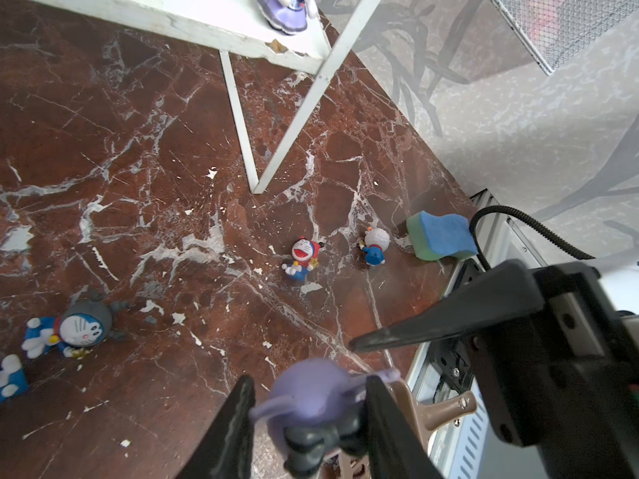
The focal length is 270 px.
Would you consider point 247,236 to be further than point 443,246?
No

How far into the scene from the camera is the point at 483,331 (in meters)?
0.146

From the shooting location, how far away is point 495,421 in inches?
5.60

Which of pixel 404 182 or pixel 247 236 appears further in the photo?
pixel 404 182

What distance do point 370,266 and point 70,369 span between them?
29.9 cm

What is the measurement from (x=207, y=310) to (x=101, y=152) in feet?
0.547

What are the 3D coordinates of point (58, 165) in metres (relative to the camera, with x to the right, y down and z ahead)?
(-0.220, -0.058, 0.220)

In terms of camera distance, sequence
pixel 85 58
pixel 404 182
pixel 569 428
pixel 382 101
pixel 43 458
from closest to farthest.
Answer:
pixel 569 428, pixel 43 458, pixel 85 58, pixel 404 182, pixel 382 101

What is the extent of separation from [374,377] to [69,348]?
214mm

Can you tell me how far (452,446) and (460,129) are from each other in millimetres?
520

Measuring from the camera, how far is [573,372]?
10.2 centimetres

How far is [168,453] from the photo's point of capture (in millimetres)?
193

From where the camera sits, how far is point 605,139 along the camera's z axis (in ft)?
1.485

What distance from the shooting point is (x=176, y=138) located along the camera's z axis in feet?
0.921

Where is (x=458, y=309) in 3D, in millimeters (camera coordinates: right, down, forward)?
(58, 28, 115)

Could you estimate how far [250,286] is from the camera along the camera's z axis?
26.6cm

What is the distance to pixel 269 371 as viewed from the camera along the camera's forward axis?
24.7cm

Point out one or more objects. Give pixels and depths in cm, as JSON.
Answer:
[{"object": "blue-green sponge", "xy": [440, 236], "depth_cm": 40.1}, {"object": "purple pointed-eared toy", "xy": [309, 398], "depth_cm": 8.5}]
